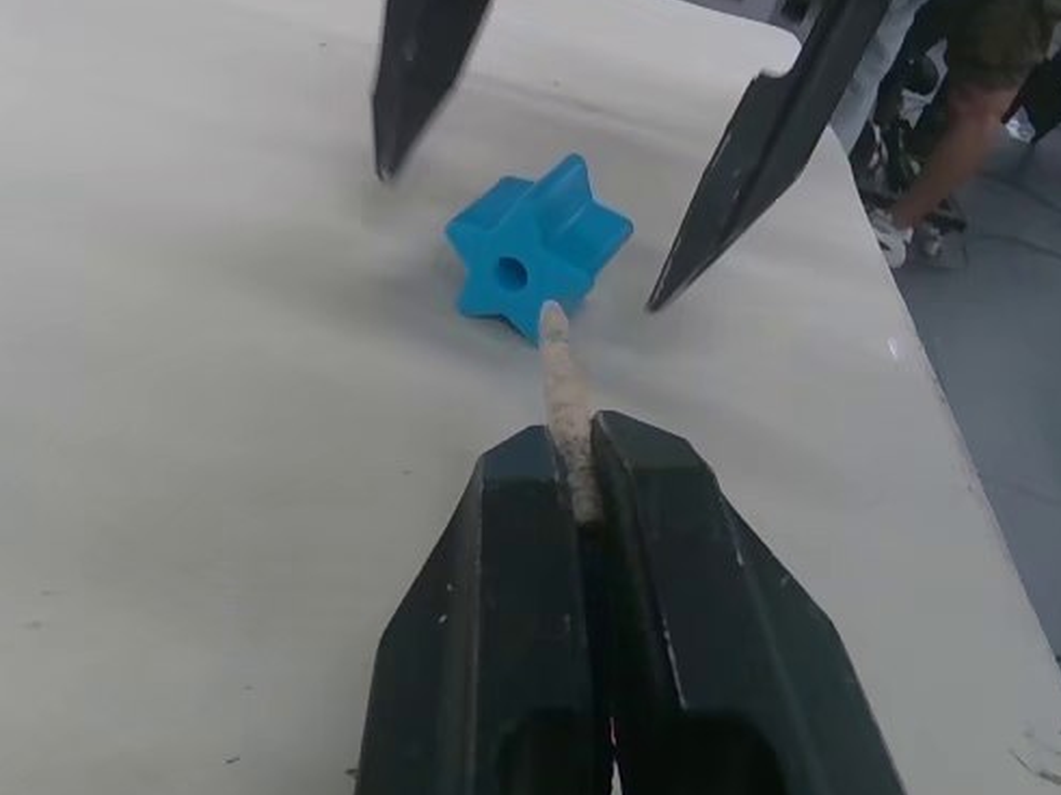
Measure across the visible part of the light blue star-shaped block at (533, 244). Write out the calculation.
Real size: about 3.7 cm
Endpoints: (461, 312), (590, 191)
Size in pixels = sqrt((590 - 461)^2 + (312 - 191)^2) = 177 px
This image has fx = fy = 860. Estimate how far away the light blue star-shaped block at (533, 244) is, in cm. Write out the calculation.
Depth = focal length * real size / size in pixels = 860 * 3.7 / 177 = 18.0 cm
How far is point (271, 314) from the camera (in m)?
0.166
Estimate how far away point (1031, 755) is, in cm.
12.1
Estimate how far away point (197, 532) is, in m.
0.121
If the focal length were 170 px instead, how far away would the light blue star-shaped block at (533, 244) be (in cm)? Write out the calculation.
Depth = focal length * real size / size in pixels = 170 * 3.7 / 177 = 3.6 cm
